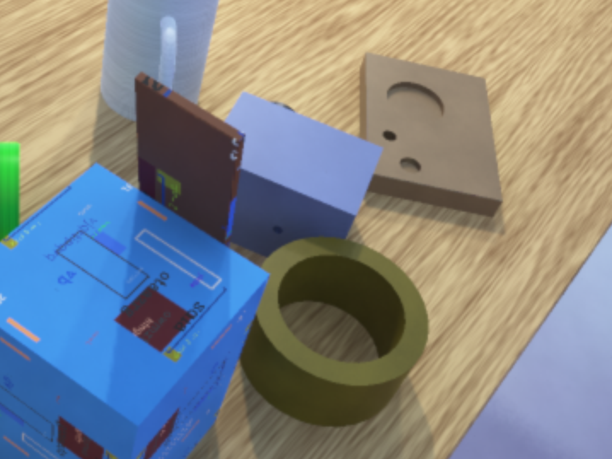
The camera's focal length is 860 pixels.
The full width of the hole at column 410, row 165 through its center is 16 millimetres.
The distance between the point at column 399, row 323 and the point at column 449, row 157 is 187 millimetres.
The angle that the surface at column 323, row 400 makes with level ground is 90°.
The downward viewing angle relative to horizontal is 46°.
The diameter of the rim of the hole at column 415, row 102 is 47 millimetres.
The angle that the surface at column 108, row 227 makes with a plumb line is 90°.
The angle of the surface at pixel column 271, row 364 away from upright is 0°.
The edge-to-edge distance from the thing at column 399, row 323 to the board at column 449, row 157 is 97 millimetres.
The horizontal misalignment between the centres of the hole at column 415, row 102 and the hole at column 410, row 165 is 73 millimetres.
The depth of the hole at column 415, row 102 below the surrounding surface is 5 millimetres.
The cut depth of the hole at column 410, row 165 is 5 millimetres.
